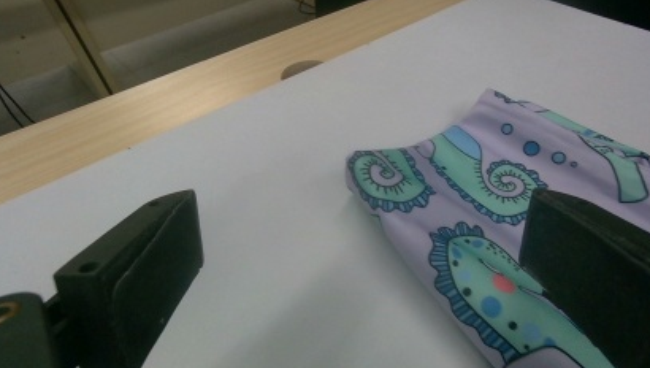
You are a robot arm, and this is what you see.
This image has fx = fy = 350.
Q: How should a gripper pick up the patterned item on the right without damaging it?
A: Pinch a fold of the soft fabric gently and lift it slowly so that it doesn't snag or stretch.
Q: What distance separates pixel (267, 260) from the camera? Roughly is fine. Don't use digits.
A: one hundred fifty-six millimetres
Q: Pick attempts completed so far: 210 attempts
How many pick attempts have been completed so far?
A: So far, 210 pick attempts have been completed.
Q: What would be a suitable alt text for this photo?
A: A lilac fabric item with a green and blue sea-creature print lies on a white surface between two dark gripper fingers.
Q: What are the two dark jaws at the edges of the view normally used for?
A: Gripping and holding objects
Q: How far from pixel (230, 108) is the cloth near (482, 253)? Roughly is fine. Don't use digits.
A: one hundred seventy-five millimetres
